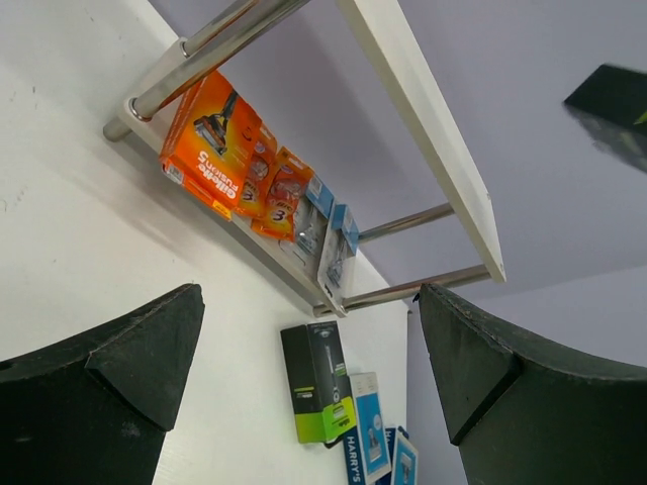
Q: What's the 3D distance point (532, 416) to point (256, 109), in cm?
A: 74.8cm
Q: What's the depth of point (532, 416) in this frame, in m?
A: 0.071m
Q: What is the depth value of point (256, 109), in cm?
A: 73.9cm
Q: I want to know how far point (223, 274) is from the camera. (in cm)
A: 59.0cm
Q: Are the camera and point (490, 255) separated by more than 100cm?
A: no
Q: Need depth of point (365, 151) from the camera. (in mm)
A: 778mm
